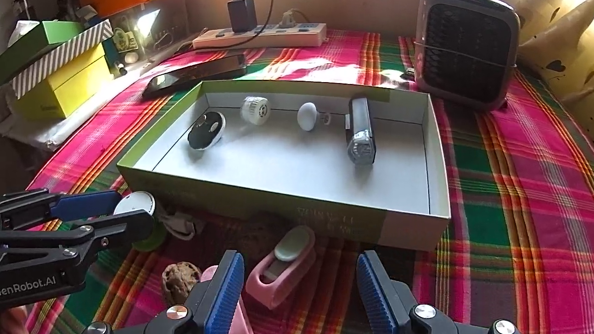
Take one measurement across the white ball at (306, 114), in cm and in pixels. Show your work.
True size ~ 2.6 cm
Edges: (303, 129), (310, 102)
Apparent size = sqrt((310 - 303)**2 + (129 - 102)**2) = 28 px
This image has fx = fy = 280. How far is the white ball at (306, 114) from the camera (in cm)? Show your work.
Distance from the camera = focal length * true size / apparent size = 280 * 2.6 / 28 = 26.0 cm
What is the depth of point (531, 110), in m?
0.283
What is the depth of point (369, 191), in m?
0.204
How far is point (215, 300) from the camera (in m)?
0.084
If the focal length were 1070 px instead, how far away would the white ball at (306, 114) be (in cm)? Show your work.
Distance from the camera = focal length * true size / apparent size = 1070 * 2.6 / 28 = 99.4 cm
